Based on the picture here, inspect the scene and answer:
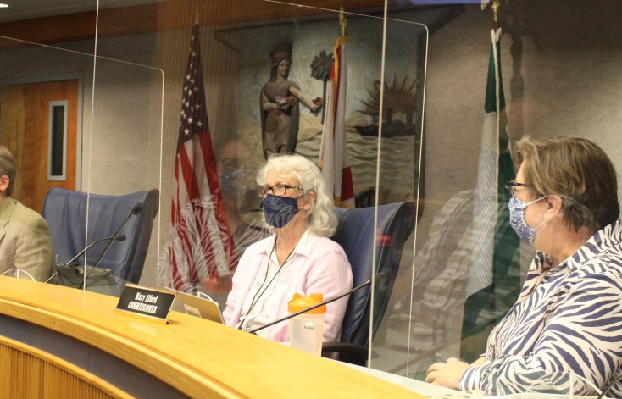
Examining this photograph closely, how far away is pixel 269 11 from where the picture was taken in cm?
218

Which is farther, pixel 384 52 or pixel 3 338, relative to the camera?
pixel 3 338

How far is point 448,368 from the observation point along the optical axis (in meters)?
1.42

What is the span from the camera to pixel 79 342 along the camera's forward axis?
140cm

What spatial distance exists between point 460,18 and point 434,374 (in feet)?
2.13

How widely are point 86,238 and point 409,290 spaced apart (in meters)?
1.41

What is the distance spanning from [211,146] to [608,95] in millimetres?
1160

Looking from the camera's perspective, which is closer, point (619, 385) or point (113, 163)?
point (619, 385)

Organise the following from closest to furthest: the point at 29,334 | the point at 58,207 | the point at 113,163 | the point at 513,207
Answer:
the point at 513,207 < the point at 29,334 < the point at 113,163 < the point at 58,207

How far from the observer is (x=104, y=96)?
2.26 metres

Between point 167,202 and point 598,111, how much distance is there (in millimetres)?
1255

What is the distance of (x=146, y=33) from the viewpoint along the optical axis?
2.11 meters

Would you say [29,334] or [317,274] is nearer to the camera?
[29,334]

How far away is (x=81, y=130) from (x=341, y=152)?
811mm

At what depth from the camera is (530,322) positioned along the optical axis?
1.36m

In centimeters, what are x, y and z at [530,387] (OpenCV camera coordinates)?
(30, 26, 104)

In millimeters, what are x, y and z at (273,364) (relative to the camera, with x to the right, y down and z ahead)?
(-50, 220, 1009)

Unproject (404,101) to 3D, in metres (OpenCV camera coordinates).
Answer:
(0.17, -0.18, 1.38)

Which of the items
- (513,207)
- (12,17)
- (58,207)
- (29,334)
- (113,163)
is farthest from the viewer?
(12,17)

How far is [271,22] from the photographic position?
216 centimetres

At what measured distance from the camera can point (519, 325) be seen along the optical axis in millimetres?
1371

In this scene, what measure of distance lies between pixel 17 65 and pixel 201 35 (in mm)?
1419

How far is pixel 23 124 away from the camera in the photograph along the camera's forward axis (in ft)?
10.1
